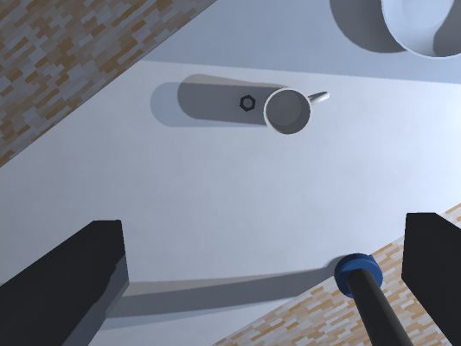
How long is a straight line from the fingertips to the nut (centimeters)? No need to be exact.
Around 38 cm.

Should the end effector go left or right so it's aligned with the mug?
Right.

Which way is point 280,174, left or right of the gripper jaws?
Right.

